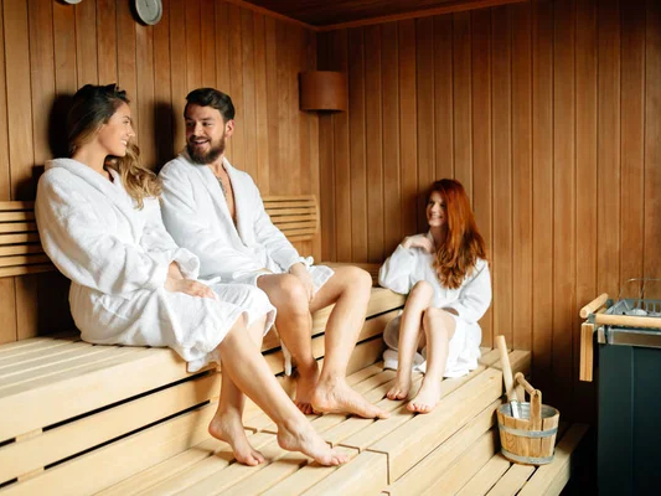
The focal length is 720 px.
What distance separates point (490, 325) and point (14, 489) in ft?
8.17

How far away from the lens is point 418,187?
3.80m

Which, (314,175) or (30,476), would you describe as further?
(314,175)

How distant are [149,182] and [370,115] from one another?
1.55m

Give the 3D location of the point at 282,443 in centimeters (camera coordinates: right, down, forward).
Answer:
(-14, 57, 212)

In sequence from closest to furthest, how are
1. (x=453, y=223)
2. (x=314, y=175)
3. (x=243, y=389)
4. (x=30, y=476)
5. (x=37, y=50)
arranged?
(x=30, y=476) → (x=243, y=389) → (x=37, y=50) → (x=453, y=223) → (x=314, y=175)

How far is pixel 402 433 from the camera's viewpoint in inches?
93.4

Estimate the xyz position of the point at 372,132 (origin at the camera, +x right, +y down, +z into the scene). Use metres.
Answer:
(0.23, -0.63, 3.92)

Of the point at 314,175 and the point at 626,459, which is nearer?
the point at 626,459

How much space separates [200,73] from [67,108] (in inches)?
30.0

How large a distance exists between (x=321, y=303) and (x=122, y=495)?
3.62 feet

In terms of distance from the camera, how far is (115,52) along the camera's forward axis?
9.36 ft

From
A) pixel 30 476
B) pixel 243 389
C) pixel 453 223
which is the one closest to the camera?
pixel 30 476

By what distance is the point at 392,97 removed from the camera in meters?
3.85

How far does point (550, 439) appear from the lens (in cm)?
287

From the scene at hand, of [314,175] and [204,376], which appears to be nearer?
[204,376]

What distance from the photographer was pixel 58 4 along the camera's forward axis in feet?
8.66

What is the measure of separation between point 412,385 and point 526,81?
1.60 metres

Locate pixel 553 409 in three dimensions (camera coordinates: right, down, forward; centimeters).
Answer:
(92, 67, 297)

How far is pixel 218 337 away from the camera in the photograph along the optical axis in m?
2.16

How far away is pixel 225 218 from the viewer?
9.78 feet

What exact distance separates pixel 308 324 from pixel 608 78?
1.87m

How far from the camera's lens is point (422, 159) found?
3.78m
